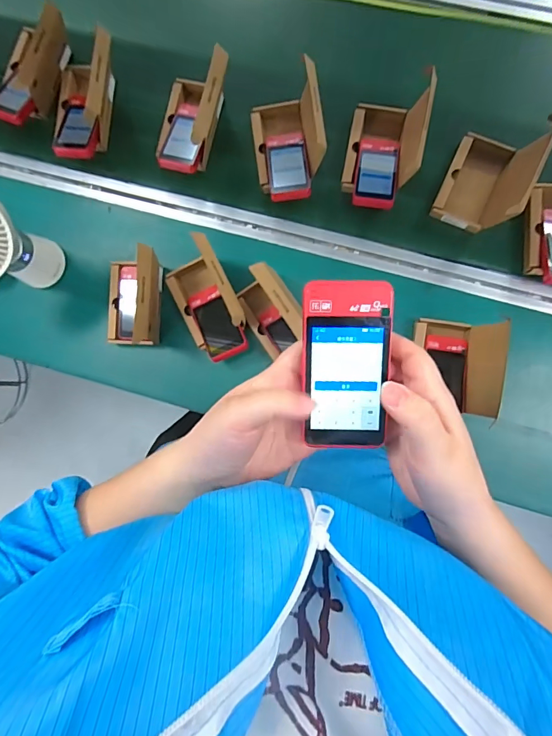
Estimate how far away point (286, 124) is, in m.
0.607
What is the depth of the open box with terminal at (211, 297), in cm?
62.8
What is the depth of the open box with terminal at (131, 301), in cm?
63.8
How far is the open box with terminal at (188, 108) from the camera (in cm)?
66.8
